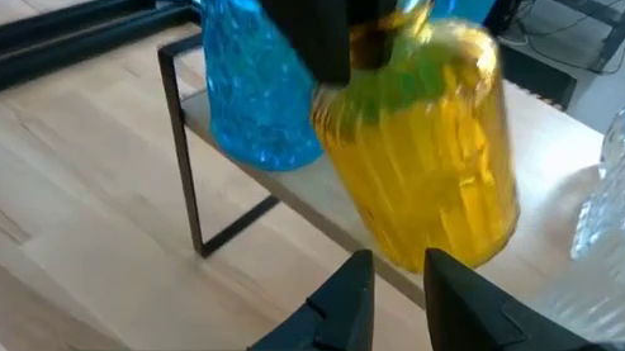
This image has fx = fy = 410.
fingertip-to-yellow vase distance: 1.5 in
